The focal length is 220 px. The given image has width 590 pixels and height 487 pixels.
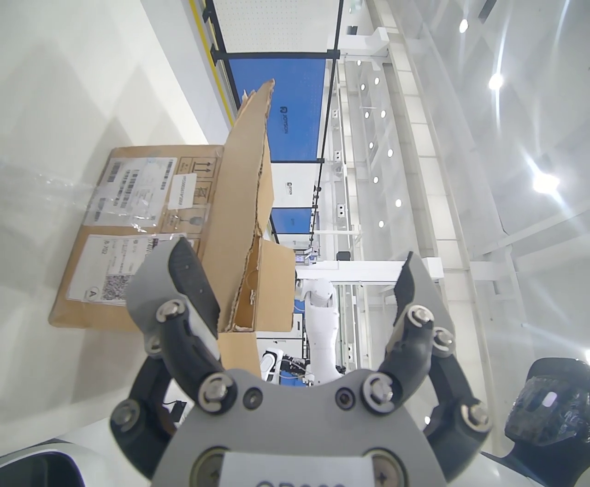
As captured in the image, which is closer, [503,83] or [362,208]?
[503,83]

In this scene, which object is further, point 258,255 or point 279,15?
point 279,15

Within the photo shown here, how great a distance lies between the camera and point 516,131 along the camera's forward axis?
3.61 metres

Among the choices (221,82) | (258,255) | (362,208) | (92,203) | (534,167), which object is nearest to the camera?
(92,203)

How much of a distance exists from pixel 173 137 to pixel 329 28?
2129 millimetres

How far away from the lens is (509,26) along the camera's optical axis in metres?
3.34

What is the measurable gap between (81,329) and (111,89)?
12.33 inches

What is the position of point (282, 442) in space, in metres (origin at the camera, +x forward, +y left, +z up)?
(0.050, 0.004, -0.047)

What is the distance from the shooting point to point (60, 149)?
22.1cm

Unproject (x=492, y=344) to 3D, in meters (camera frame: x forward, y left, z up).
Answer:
(4.321, -3.982, -2.097)

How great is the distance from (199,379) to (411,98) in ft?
23.02

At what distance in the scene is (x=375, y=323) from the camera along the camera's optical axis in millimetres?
6513

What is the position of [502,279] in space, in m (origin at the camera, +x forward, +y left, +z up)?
(4.330, -4.141, -0.749)

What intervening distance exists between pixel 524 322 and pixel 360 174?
17.391ft

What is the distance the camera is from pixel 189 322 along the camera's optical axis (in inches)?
2.97

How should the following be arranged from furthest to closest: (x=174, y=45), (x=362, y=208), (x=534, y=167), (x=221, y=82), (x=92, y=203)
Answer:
(x=362, y=208) > (x=534, y=167) > (x=221, y=82) > (x=174, y=45) > (x=92, y=203)

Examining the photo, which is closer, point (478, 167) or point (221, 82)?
point (221, 82)

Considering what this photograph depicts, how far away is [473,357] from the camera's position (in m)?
4.27

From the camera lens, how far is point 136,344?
0.33 meters

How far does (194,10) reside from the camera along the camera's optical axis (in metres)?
1.57

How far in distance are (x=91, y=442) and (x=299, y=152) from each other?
3.24 metres

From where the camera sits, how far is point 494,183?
409.5cm

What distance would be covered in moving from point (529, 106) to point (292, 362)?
5.49 metres
